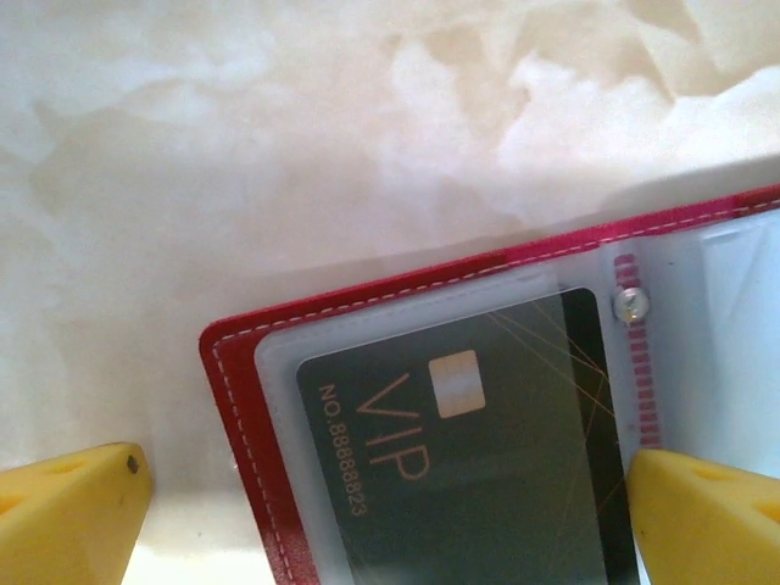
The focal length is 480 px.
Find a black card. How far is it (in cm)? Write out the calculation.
Pixel: (464, 433)
Edges: (325, 482), (616, 434)
Size in the image = √((616 - 325)² + (482 - 434)²) = 295 px
Real size ≈ 5.3 cm
Distance = focal length × real size / size in the image = 480 × 5.3 / 295 = 8.6 cm
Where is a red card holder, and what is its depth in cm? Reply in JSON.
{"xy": [232, 340], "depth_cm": 8.2}
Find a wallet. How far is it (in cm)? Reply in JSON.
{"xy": [436, 423], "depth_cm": 8.2}
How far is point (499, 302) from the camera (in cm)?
8.1
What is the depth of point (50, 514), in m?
0.068
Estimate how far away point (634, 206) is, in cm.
9.0
